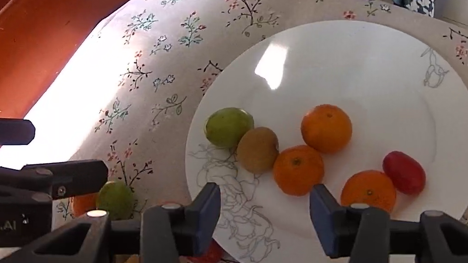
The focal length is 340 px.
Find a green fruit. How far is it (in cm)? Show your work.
Position in the image: (228, 124)
Opposite edges: (212, 144), (241, 110)
Size in the image = √((241 - 212)² + (144 - 110)²) = 45 px
True size ≈ 3.1 cm
Depth = focal length × true size / size in the image = 340 × 3.1 / 45 = 23.4 cm
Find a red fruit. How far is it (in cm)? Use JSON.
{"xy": [400, 168], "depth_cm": 18.6}
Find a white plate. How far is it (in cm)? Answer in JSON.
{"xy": [403, 99], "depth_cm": 22.8}
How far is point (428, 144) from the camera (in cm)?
20.4
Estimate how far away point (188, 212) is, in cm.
9.9
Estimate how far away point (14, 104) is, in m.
0.34
